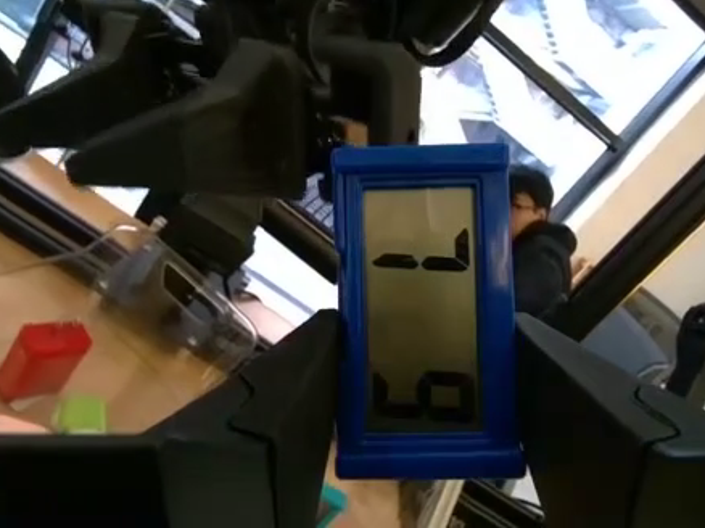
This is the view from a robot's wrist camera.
Query: Looking at the blue block, how wide is it?
Result: Best guess: 0.032 m.
Query: Give me the longest visible dimension of the blue block.
Result: I make the blue block about 0.060 m.
